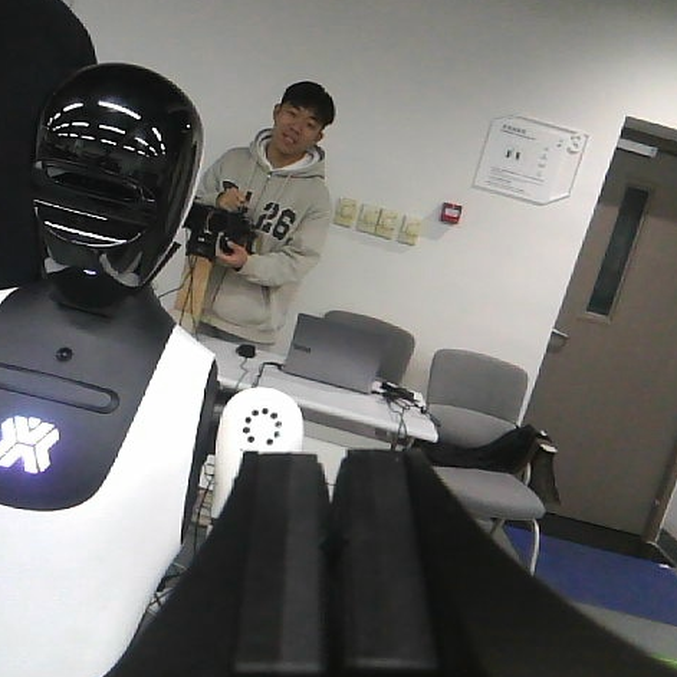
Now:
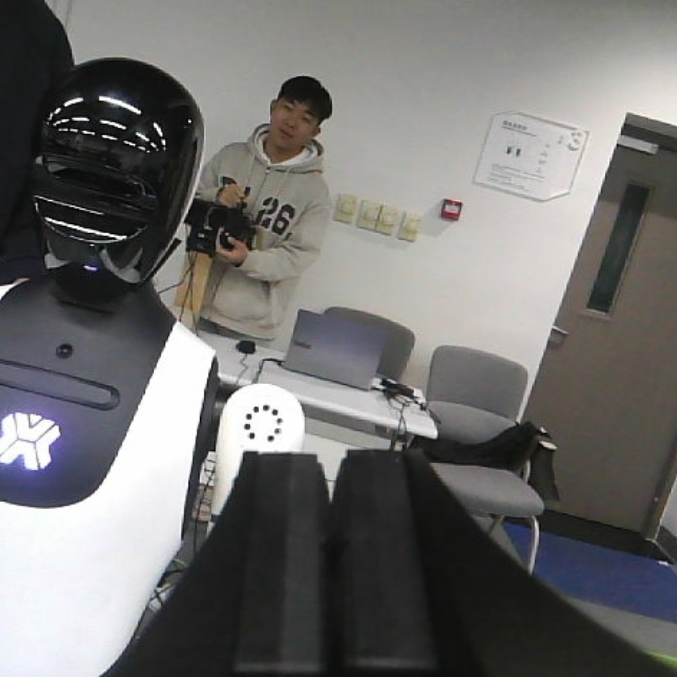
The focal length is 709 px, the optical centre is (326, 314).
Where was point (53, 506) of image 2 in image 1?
[53, 509]
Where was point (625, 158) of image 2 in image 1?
[625, 161]
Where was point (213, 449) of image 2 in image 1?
[212, 452]
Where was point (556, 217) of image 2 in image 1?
[556, 221]
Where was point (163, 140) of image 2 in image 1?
[162, 144]
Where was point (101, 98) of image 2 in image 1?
[100, 103]
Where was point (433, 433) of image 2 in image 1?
[433, 436]
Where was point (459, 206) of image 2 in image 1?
[458, 209]
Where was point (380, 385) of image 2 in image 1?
[380, 389]
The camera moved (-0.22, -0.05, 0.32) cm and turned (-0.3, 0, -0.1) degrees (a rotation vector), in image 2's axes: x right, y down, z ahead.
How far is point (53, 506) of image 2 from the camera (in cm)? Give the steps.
Same point in image 1: (53, 509)
Lens distortion: small
Corrected for the turn = (53, 509) rotated by (0.3, 0, 0.1) degrees = (53, 505)
Parallax in y = 505 - 506 = -1 px, too small to triangulate
Depth by eye ≈ 66.2 cm
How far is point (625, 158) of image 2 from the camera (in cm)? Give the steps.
Same point in image 1: (625, 161)
Lens distortion: small
Corrected for the turn = (625, 161) rotated by (0.3, 0, 0.1) degrees = (626, 158)
Parallax in x = 626 - 625 = 1 px, too small to triangulate
Depth by eye ≈ 370.3 cm
